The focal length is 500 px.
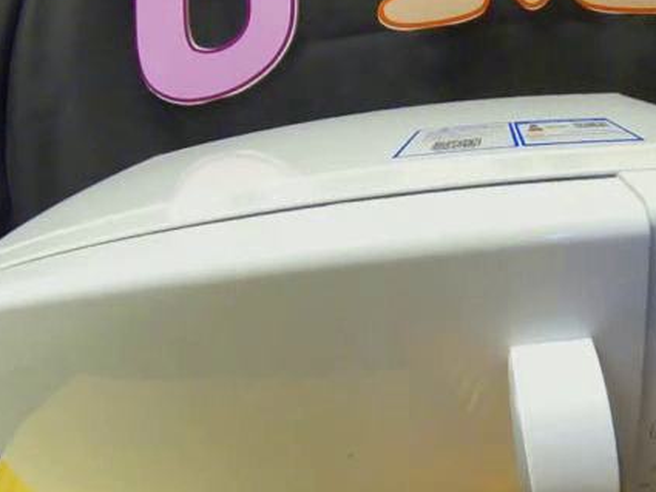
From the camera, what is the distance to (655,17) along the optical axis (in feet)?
1.318

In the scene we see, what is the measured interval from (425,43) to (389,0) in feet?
0.235

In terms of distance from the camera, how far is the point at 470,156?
0.471 ft

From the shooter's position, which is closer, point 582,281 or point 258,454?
point 582,281

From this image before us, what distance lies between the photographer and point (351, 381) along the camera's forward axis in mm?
122

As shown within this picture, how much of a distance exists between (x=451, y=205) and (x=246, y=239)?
0.167ft

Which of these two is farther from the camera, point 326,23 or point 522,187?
point 326,23

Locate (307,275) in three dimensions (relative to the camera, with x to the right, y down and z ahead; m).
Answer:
(-0.005, 0.007, 0.112)

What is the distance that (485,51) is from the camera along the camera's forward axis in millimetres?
480

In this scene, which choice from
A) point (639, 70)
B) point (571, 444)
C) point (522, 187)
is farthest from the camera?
point (639, 70)

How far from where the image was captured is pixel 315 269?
111 millimetres

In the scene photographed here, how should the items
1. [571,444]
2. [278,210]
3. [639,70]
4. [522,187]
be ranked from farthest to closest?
1. [639,70]
2. [278,210]
3. [522,187]
4. [571,444]

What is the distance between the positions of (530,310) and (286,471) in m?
0.100

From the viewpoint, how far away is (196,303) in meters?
0.125

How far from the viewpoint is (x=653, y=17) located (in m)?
0.402

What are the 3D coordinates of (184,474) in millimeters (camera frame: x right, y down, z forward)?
(-64, 88, 165)

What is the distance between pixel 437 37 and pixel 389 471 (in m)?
0.491

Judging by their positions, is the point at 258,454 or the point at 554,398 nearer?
the point at 554,398

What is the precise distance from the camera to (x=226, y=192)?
0.170 meters

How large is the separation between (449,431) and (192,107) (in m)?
0.589

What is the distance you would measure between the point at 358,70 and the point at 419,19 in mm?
90

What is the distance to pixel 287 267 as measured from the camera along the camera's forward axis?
0.371ft

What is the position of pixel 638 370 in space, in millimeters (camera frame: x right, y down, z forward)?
(73, 35, 98)
